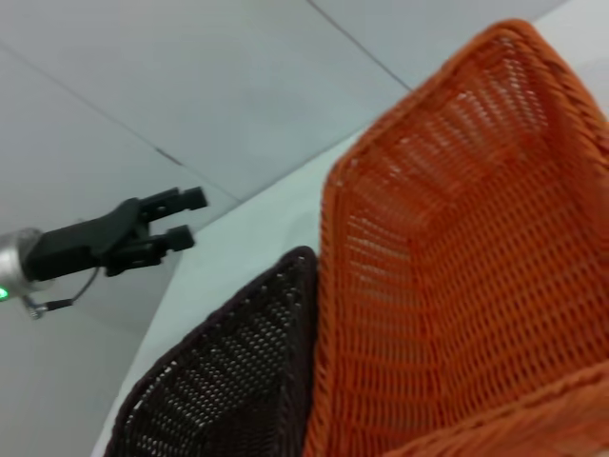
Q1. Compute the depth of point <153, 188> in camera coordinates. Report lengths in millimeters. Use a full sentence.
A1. From the viewpoint of this photo, point <153, 188> is 948 mm away.

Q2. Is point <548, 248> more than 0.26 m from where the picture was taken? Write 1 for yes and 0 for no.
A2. 1

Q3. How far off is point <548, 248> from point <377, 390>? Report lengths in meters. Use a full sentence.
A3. Point <548, 248> lies at a distance from point <377, 390> of about 0.149 m.

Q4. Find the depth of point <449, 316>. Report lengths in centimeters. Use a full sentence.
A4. Point <449, 316> sits 42.6 cm from the camera.

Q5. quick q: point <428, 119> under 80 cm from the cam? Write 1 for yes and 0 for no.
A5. 1

